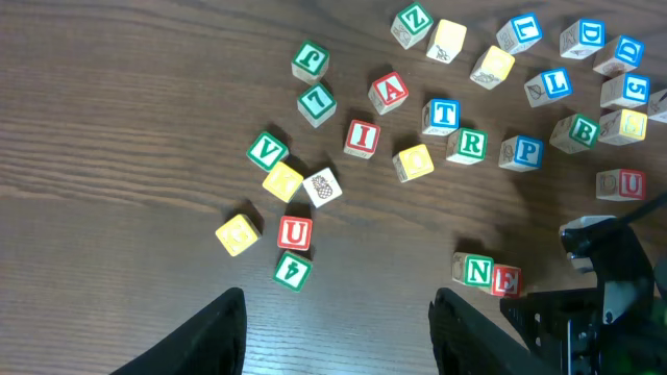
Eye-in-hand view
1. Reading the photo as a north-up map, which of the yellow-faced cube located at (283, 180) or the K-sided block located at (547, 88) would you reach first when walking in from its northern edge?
the K-sided block
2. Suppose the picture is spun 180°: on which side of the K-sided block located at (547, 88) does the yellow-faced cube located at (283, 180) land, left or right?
right
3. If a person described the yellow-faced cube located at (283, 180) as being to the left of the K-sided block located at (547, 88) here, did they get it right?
yes
